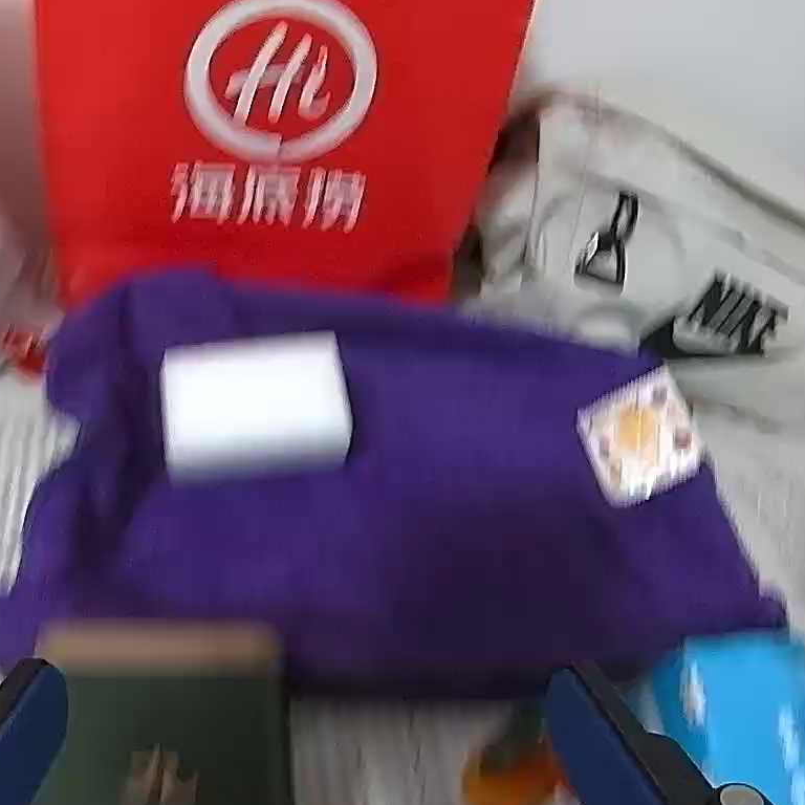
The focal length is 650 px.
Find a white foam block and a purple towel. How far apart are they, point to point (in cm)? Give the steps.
White foam block: at (239, 403), depth ≈ 27.8 cm
Purple towel: at (465, 559), depth ≈ 29.5 cm
Difference in the image plane ≈ 12.5 cm
Depth difference = 29.5 − 27.8 = 1.7 cm
Straight-line distance = √(difference in the image plane² + depth difference²) = √(12.5² + 1.7²) = 12.6 cm
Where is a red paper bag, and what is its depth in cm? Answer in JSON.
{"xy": [279, 34], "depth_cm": 22.7}
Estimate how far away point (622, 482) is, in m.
0.335
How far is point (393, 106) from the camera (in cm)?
26.3
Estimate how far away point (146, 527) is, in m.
0.276
